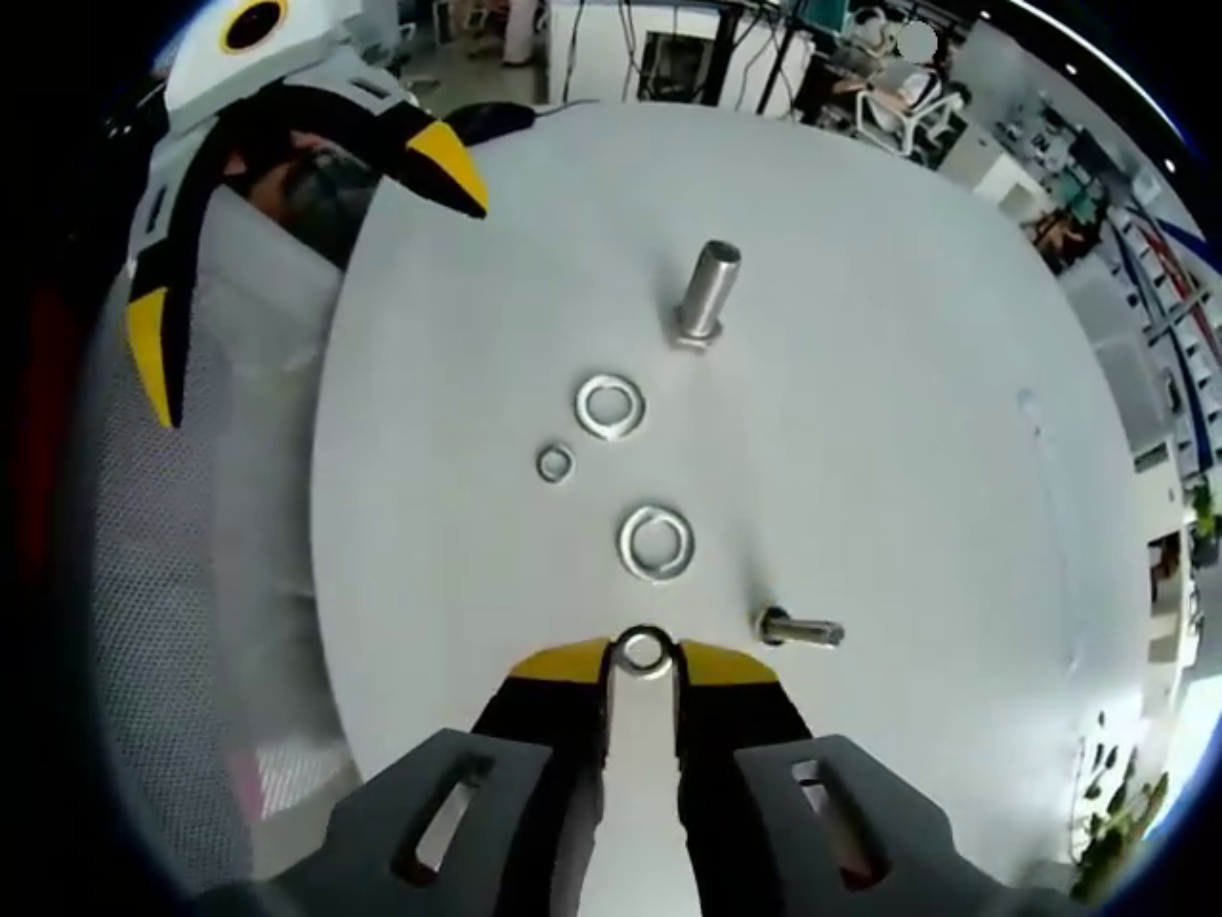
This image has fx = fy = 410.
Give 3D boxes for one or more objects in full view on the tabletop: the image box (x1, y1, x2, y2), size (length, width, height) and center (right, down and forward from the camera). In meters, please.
silver metal bolt: [754, 606, 846, 648], [0.015, 0.011, 0.059], [0.072, 0.068, 0.141] m
silver metal bolt: [674, 241, 741, 352], [0.023, 0.021, 0.065], [0.045, -0.075, 0.186] m

